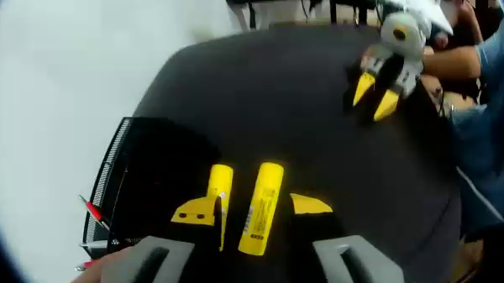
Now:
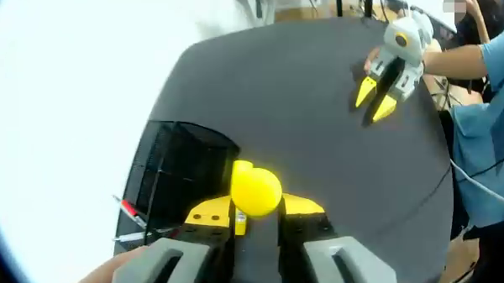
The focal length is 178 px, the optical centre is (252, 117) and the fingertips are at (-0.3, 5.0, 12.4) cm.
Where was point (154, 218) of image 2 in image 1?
[119, 225]
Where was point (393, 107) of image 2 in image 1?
[395, 103]
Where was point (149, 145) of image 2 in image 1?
[120, 145]
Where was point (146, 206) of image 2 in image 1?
[111, 210]
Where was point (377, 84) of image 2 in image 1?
[375, 81]
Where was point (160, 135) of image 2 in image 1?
[132, 134]
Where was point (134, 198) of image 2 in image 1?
[100, 201]
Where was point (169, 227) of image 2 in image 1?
[136, 234]
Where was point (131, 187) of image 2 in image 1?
[99, 189]
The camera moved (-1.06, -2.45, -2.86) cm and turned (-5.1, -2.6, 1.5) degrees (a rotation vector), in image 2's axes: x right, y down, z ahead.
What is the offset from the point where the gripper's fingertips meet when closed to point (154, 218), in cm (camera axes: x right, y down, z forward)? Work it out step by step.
In image 1: (119, 225)
Lens distortion: too large to triangulate
Depth: about 18.4 cm
Right of the camera: about -13.4 cm
Down from the camera: about 13.7 cm
From the fingertips = (right, down, depth) - fingertips = (-13.4, 13.7, 18.4) - (-0.3, 5.0, 12.4) = (-13.1, 8.7, 6.0) cm
Between the fingers? no
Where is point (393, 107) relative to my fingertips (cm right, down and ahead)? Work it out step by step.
In image 1: (395, 103)
Lens distortion: large, but it mostly cancels out here
Without the rotation = (395, 103) rotated by (5.1, 2.6, -1.5) degrees = (410, 82)
Disparity in y = 82 - 107 = -25 px
Pixels from centre = 82 - 117 = -35 px
Depth = (focal length * move down - pixels from centre * move ahead) / disparity = (178 * (-2.45) - (-35) * (-2.86)) / (-25) = (-436.1 - 100.1) / (-25) = -536.2 / (-25) = 21.4 cm
Right of the camera: about 22.1 cm
Down from the camera: about -1.6 cm
From the fingertips = (right, down, depth) - fingertips = (22.1, -1.6, 21.4) - (-0.3, 5.0, 12.4) = (22.4, -6.6, 9.0) cm
Between the fingers? no
